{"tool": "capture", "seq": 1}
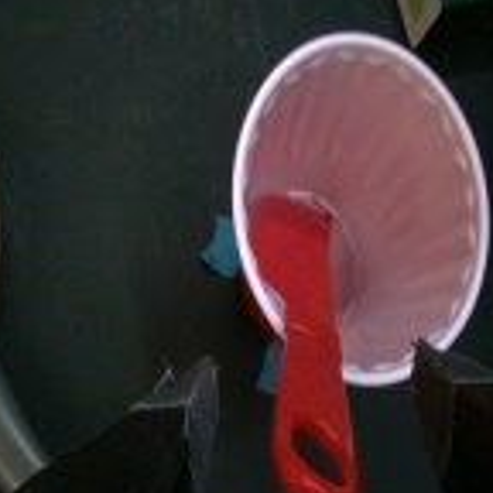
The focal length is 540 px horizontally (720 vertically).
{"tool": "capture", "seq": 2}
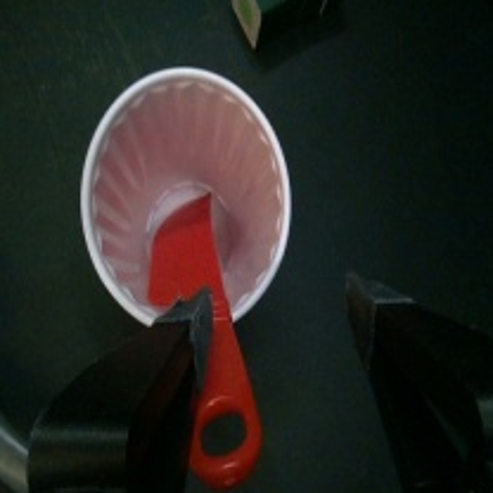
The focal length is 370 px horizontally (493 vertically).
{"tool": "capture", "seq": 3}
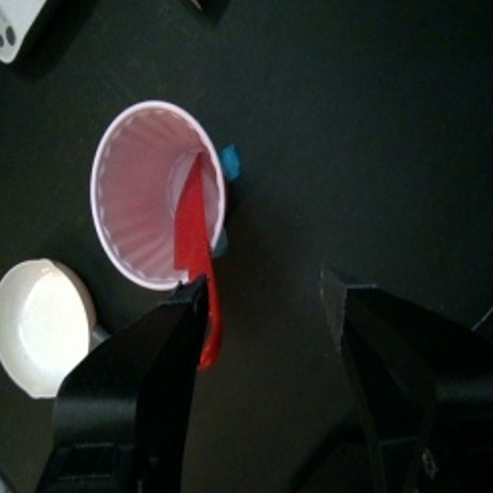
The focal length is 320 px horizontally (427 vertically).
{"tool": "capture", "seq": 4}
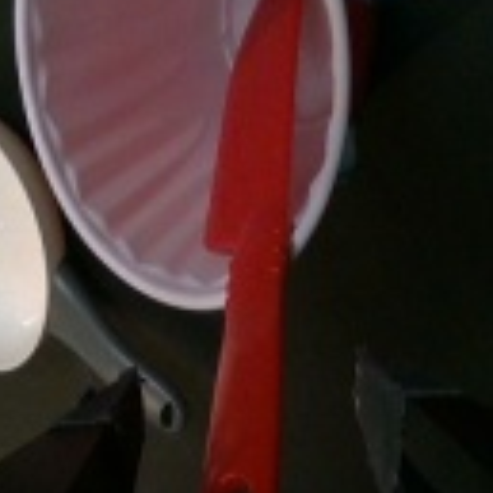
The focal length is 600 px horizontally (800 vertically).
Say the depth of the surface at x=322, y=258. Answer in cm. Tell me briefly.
It's 27.2cm away.
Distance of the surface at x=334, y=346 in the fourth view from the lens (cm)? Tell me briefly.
Roughly 27.7cm.
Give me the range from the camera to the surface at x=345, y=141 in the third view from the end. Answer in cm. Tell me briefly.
Roughly 32.1cm.
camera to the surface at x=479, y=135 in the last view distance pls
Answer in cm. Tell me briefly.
It's 23.2cm away.
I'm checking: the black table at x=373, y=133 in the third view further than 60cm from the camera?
Nope.
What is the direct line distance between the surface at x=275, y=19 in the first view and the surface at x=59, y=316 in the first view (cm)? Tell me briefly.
Estimated: 19.0cm.
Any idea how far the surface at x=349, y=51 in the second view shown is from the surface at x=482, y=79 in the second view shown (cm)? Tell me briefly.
Approximately 13.4cm.
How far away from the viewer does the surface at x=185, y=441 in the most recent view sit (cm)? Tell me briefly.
Estimated at 33.3cm.
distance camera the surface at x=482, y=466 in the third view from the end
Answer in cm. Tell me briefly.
Somewhere near 6.9cm.
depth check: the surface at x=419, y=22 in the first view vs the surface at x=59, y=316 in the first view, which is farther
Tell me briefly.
Looks like the surface at x=419, y=22 in the first view.
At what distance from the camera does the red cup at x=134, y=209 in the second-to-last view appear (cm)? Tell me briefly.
Maybe 26.0cm.
